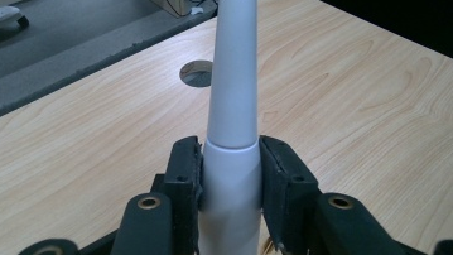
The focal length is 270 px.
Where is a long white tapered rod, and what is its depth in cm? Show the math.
Location: (229, 215)
Edge pixels: (206, 142), (257, 145)
Apparent size = sqrt((257 - 206)^2 + (145 - 142)^2) = 51 px
True size ≈ 1.7 cm
Depth = focal length * true size / apparent size = 270 * 1.7 / 51 = 9.0 cm
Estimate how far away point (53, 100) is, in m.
0.305
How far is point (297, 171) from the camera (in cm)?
8.0
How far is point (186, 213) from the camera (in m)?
0.077
